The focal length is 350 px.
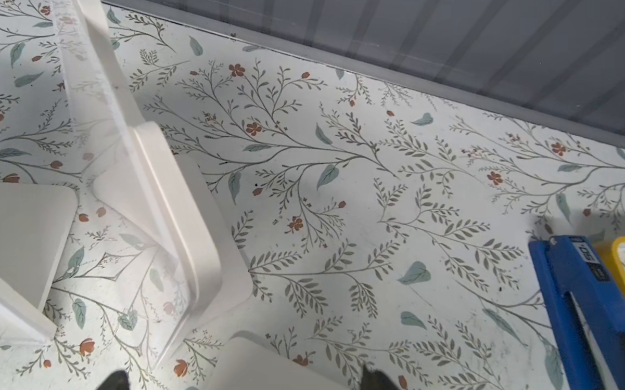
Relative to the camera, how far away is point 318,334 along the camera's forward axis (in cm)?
30.4

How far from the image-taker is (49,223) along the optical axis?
0.902ft

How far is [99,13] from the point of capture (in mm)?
125

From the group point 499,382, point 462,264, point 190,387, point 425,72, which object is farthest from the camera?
point 425,72

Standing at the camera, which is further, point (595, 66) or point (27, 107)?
point (595, 66)

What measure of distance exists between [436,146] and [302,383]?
27.0 cm

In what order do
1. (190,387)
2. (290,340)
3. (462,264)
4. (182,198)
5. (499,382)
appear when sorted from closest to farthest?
(182,198) → (190,387) → (290,340) → (499,382) → (462,264)

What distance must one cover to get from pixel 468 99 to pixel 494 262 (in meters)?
0.201

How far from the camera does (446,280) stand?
0.353 meters

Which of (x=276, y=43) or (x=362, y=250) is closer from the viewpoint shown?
(x=362, y=250)

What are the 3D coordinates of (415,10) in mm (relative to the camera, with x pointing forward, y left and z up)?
(410, -108, 191)

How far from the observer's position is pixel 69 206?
28.4 centimetres

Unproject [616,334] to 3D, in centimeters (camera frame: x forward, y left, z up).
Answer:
(31.5, -22.8, -10.0)

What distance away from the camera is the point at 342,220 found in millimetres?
351

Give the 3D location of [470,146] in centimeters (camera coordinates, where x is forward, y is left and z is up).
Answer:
(42.3, -16.9, 5.0)

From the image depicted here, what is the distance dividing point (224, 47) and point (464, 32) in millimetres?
272

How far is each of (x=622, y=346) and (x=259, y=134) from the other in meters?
0.336

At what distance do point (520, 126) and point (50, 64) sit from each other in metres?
0.536

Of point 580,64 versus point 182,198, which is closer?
point 182,198

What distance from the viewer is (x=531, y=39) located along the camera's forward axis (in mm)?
420

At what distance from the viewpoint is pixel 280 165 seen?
0.359m

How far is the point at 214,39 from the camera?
0.403 meters

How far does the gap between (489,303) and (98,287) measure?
13.77 inches
